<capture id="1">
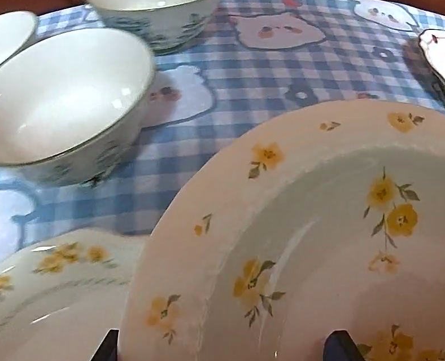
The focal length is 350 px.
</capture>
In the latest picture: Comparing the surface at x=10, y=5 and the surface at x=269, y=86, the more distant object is the surface at x=10, y=5.
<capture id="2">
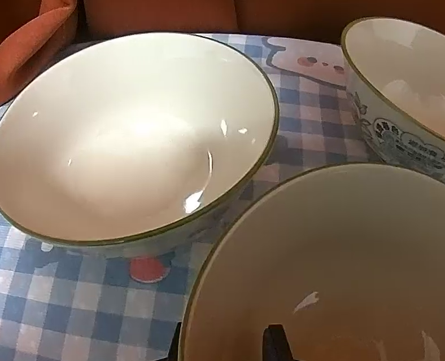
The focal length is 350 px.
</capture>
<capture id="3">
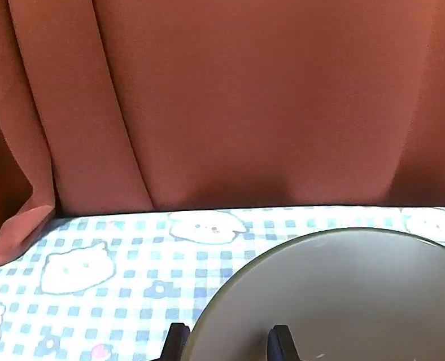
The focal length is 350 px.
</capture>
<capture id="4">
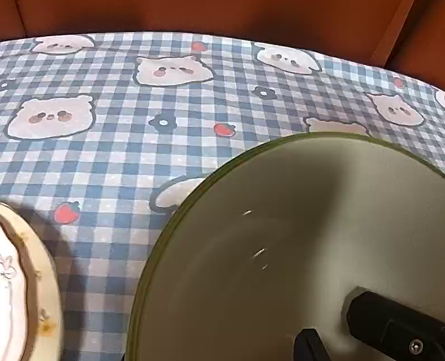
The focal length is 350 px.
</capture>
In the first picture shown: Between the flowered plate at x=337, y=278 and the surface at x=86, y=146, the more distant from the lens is the surface at x=86, y=146.
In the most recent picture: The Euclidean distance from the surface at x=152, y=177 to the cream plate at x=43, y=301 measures 15.7 centimeters.
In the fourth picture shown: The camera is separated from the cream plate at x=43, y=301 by 17.5 centimeters.
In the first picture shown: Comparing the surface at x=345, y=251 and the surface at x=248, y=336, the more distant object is the surface at x=345, y=251.
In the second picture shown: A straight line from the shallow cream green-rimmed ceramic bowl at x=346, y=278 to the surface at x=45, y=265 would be 15.5 centimeters long.
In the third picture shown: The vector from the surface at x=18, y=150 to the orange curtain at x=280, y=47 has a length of 31.8 centimeters.
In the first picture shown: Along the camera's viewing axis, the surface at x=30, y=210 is 22.2 centimeters out.
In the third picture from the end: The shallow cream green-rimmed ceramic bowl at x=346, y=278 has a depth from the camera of 12.0 centimeters.
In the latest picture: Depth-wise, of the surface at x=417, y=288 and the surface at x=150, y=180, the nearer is the surface at x=417, y=288.
